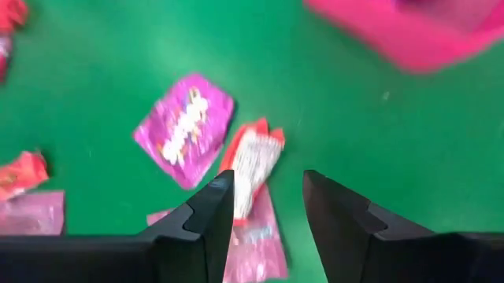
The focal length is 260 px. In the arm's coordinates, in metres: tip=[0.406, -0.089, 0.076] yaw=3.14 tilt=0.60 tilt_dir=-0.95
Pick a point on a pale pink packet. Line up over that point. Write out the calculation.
Pale pink packet: pixel (251, 237)
Where the gripper would land: (307, 179)
Gap right in the picture ≈ -0.040 m
Gap up in the picture ≈ -0.041 m
Picture right, in the arm's axes = (cos(yaw), sin(yaw)) = (cos(3.14), sin(3.14)) = (-1.000, 0.002)
Picture up, in the arm's axes = (-sin(yaw), cos(yaw)) = (-0.002, -1.000)
Move = gap right × picture right + gap up × picture up = -0.040 × (-1.000, 0.002) + (-0.041) × (-0.002, -1.000) = (0.040, 0.041) m
Goal = tip + move = (0.406, -0.089) + (0.040, 0.041) = (0.446, -0.048) m
Length of the move = √(0.040² + 0.041²) = 0.057 m
Lined up already (within 0.02 m)? 0.057 ≥ 0.02, so no
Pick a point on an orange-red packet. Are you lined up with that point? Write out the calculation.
Orange-red packet: pixel (251, 167)
Where the gripper would land: (307, 179)
Gap right in the picture ≈ -0.034 m
Gap up in the picture ≈ 0.009 m
Picture right, in the arm's axes = (cos(yaw), sin(yaw)) = (cos(3.14), sin(3.14)) = (-1.000, 0.002)
Picture up, in the arm's axes = (-sin(yaw), cos(yaw)) = (-0.002, -1.000)
Move = gap right × picture right + gap up × picture up = -0.034 × (-1.000, 0.002) + 0.009 × (-0.002, -1.000) = (0.034, -0.009) m
Goal = tip + move = (0.406, -0.089) + (0.034, -0.009) = (0.440, -0.098) m
Length of the move = √(0.034² + (-0.009)²) = 0.035 m
Lined up (within 0.02 m)? 0.035 ≥ 0.02, so no
